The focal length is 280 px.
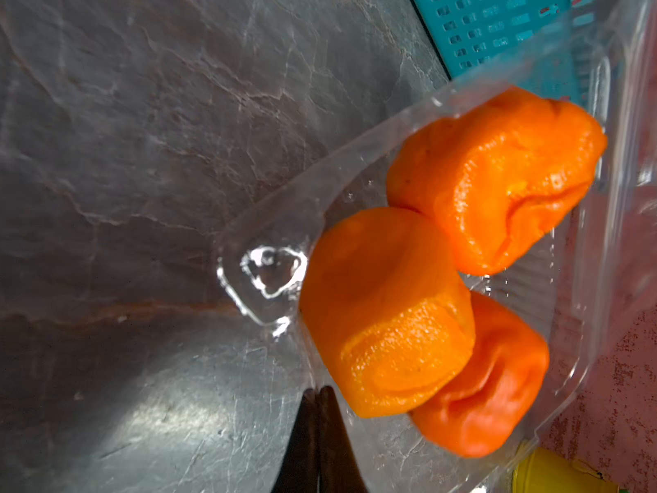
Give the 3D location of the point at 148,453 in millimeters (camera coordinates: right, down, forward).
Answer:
(-69, 74, 102)

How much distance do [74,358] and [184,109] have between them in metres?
0.089

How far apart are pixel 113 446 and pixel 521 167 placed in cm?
17.7

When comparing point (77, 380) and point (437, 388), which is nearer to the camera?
point (77, 380)

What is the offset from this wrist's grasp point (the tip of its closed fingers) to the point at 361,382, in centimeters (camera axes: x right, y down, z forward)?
(1.6, -0.2, 0.9)

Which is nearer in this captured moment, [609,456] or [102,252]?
[102,252]

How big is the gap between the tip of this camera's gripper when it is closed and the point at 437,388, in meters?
0.050

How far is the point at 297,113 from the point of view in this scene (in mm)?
137

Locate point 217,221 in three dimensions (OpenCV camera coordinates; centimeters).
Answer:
(-4.7, -1.0, 11.4)

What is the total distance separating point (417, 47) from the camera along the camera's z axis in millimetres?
203

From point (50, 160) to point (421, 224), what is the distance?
0.125 meters

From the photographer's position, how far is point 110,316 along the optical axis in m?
0.092

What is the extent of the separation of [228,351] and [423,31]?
0.240 meters

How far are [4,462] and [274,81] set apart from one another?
156 mm

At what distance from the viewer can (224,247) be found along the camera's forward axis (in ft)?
0.384

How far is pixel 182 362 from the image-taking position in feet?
0.357

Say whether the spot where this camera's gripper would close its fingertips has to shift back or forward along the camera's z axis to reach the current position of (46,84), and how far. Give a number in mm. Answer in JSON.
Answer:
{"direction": "back", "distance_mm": 18}

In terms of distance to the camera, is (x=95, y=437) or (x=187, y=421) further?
(x=187, y=421)

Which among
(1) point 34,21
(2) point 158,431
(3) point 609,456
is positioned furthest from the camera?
(3) point 609,456

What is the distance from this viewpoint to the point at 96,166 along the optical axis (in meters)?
0.087

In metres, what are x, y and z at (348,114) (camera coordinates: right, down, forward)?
(0.011, -0.072, 0.161)

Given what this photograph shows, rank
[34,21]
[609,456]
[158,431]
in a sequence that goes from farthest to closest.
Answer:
1. [609,456]
2. [158,431]
3. [34,21]

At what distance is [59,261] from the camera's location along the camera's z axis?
0.082 meters

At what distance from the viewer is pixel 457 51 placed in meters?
0.206

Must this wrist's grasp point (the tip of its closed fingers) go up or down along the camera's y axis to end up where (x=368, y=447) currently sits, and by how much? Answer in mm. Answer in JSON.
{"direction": "down", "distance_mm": 83}

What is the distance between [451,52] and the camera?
0.687 ft

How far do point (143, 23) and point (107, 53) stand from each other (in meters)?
0.017
